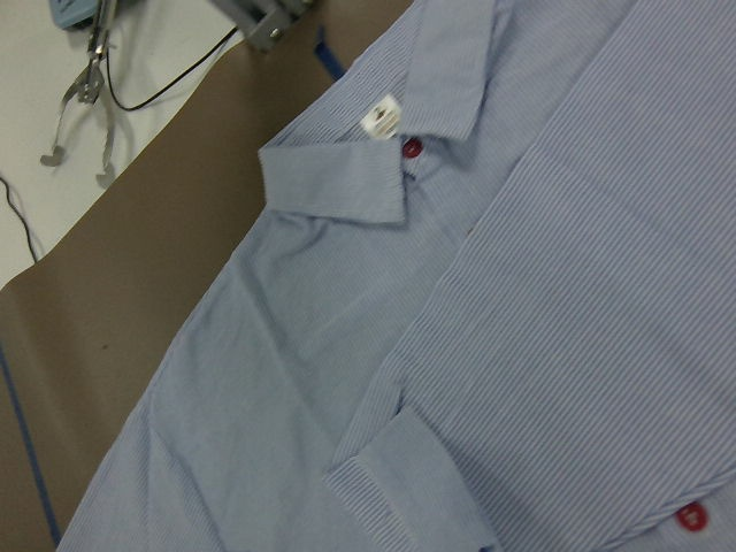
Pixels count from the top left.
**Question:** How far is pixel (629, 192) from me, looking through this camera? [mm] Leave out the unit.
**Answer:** 272

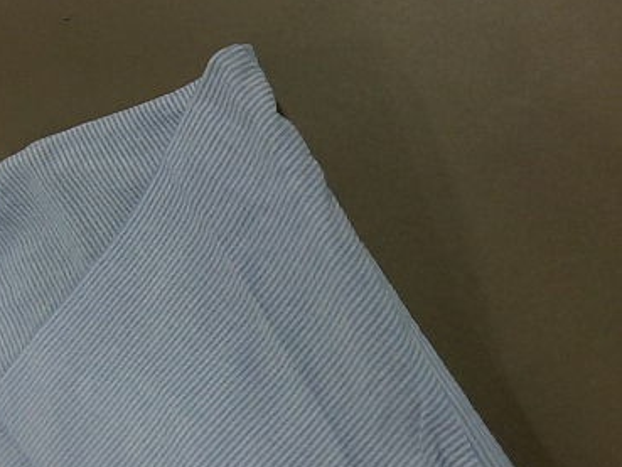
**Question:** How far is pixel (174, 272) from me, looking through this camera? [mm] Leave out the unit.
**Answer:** 329

